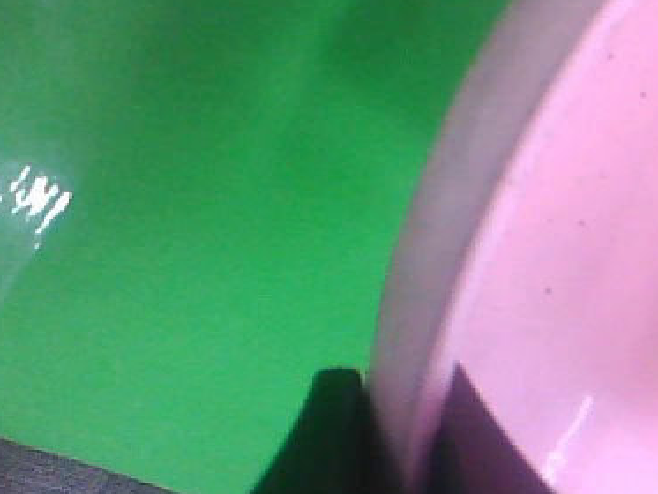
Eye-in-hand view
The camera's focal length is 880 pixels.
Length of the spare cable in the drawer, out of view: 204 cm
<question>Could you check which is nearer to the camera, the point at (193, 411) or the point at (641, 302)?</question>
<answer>the point at (641, 302)</answer>
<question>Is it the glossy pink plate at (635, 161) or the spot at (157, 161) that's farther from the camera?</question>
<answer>the spot at (157, 161)</answer>
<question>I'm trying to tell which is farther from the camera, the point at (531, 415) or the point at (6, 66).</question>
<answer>the point at (6, 66)</answer>
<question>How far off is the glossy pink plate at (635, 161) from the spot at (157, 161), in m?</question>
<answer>about 0.121 meters</answer>
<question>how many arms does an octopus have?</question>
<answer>An octopus has eight arms.</answer>
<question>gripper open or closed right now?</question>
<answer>It looks at least partly open, though the dark tips at the bottom edge are too blurry to be certain.</answer>
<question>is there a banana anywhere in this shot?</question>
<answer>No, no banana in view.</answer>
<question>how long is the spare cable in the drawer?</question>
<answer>The spare cable is 204 cm long.</answer>
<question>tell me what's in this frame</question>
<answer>A close-up of a glossy green surface with a round pink dish-like item on the right, blurry dark shapes at the bottom edge that look like gripper tips, and a bit of dark grey in the lower left corner.</answer>
